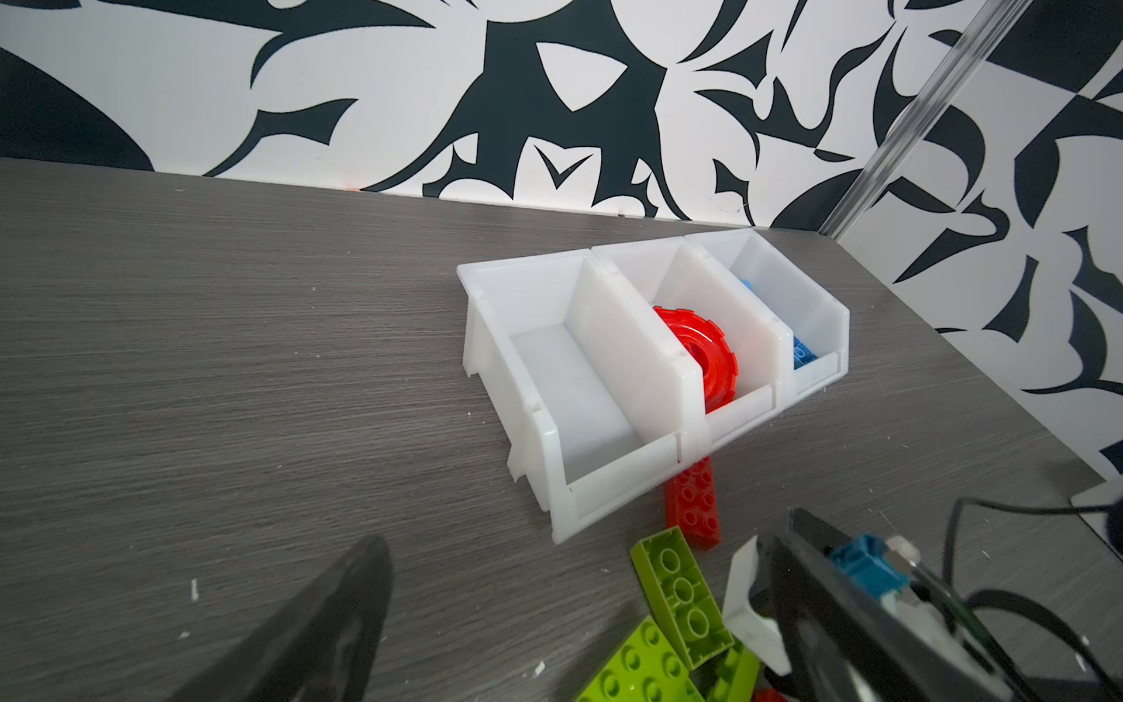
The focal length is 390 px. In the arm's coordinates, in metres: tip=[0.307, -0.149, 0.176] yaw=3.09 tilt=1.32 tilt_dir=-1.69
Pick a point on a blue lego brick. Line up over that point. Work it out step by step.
Blue lego brick: pixel (860, 559)
Where the gripper would land: (488, 693)
Error right in the picture: about 0.093 m
Error up in the picture: about 0.011 m
Picture right, in the arm's axes = (cos(yaw), sin(yaw)) = (cos(3.09), sin(3.09)) = (-0.999, 0.052)
Picture up, in the arm's axes = (-sin(yaw), cos(yaw)) = (-0.052, -0.999)
Move = error right * picture right + error up * picture up = 0.093 * (-0.999, 0.052) + 0.011 * (-0.052, -0.999) = (-0.093, -0.006) m
Target = tip + move = (0.307, -0.149) + (-0.093, -0.006) = (0.214, -0.155) m
Length of the move = sqrt((-0.093)^2 + (-0.006)^2) = 0.093 m
Lined up already (within 0.02 m)? 0.093 >= 0.02, so no
